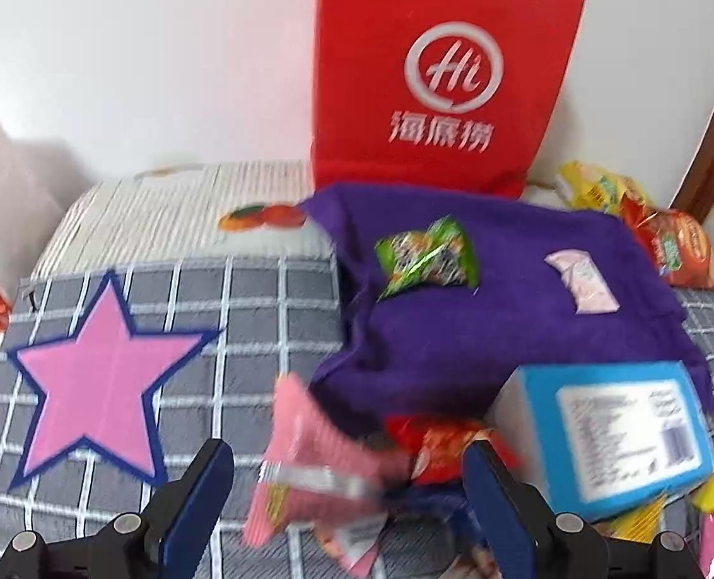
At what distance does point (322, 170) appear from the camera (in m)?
0.355

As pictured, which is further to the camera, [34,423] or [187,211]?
[187,211]

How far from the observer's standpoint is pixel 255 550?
161mm

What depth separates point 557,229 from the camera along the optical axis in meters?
0.368

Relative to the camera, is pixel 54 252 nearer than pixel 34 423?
No

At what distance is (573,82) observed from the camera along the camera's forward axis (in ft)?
1.331

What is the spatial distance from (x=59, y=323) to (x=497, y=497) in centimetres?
31.8

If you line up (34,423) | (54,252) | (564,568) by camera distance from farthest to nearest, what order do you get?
(54,252), (34,423), (564,568)

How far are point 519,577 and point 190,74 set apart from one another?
0.471m

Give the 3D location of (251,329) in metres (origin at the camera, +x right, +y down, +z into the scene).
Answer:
(-0.073, 0.027, 0.261)

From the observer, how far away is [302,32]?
0.343 metres

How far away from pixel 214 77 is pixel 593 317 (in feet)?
1.482

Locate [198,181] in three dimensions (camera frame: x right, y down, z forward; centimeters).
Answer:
(-17.7, -12.7, 40.2)

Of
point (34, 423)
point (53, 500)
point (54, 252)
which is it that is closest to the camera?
point (53, 500)

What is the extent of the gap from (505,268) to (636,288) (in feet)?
0.514

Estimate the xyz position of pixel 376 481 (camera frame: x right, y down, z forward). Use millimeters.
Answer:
(9, 83, 155)

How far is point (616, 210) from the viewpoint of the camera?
1.297 ft

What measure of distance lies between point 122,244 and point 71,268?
0.185 feet

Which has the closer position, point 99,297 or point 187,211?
point 99,297

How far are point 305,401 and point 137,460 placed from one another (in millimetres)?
118

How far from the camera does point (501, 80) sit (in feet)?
0.957

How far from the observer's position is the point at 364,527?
6.35 inches

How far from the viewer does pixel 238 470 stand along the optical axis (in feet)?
0.630
